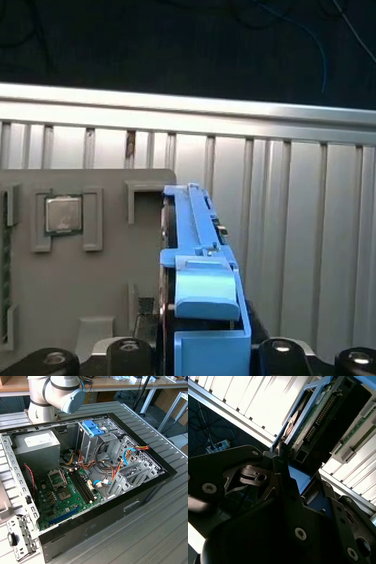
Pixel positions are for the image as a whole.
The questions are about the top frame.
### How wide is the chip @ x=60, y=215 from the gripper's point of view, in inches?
1.3in.

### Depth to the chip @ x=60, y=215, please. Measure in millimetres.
401mm.

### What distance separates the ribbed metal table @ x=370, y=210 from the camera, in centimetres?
45.4cm.

